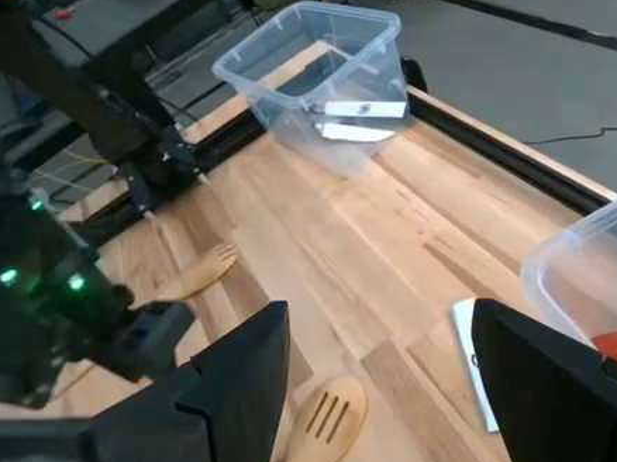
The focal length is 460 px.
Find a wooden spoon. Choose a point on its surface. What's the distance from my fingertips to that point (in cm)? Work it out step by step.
Where the fingertips would meet: at (389, 315), depth: about 10.9 cm
Wooden spoon: at (331, 414), depth: about 42.6 cm
Forward = object depth - fingertip depth = 42.6 - 10.9 = 31.7 cm
Right of the fingertips: about -2.3 cm
Down from the fingertips: about 14.7 cm
Distance = sqrt(forward^2 + right^2 + down^2) = sqrt(31.7^2 + (-2.3)^2 + 14.7^2) = 35.0 cm
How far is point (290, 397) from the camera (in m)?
0.462
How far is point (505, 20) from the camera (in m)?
2.291
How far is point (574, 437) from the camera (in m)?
0.068
